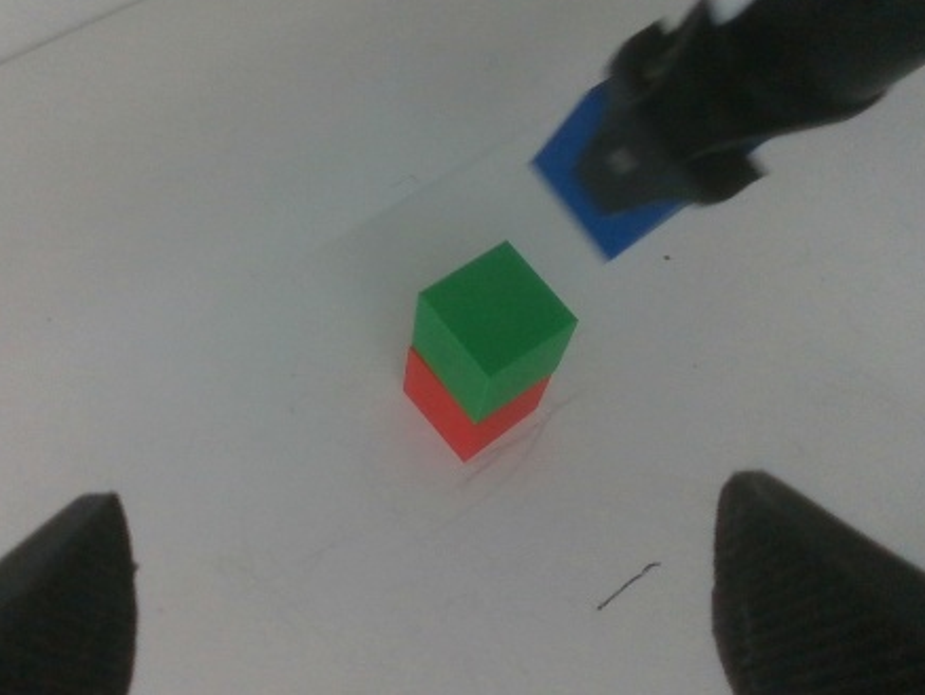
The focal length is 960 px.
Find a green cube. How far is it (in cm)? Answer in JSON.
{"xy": [495, 324], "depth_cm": 39.1}
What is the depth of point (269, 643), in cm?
43.8
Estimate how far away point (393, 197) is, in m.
0.588
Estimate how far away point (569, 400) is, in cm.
50.6
